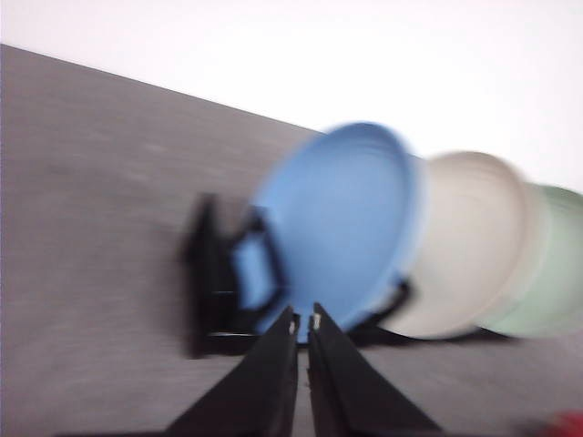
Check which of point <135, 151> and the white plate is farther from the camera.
point <135, 151>
